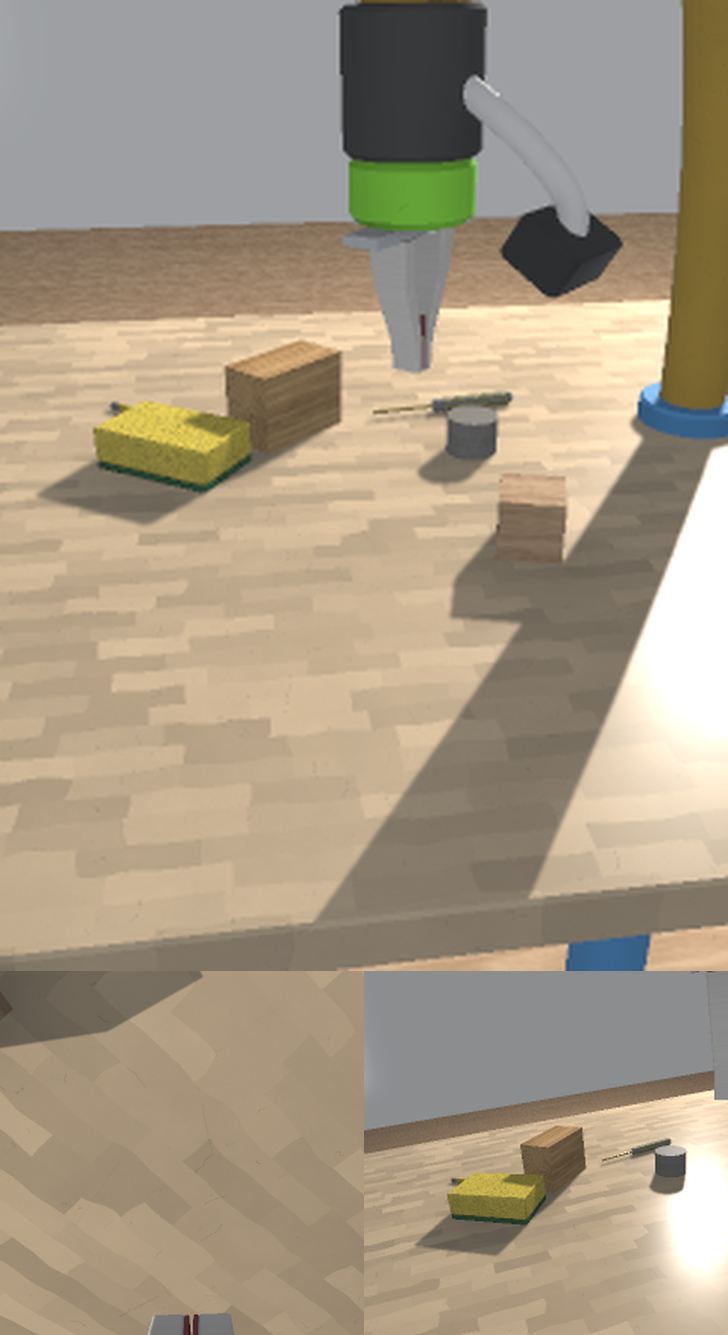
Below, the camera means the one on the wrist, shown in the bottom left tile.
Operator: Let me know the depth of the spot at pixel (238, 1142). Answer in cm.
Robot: 25.2 cm.
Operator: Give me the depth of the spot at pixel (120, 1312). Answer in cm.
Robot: 30.9 cm.
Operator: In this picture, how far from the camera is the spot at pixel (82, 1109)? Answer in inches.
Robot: 9.7 in.
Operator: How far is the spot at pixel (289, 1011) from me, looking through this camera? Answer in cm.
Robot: 22.0 cm.
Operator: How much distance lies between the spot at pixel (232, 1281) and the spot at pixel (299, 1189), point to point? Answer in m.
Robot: 0.068 m.
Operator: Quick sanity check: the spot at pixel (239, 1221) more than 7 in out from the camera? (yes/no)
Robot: Yes.
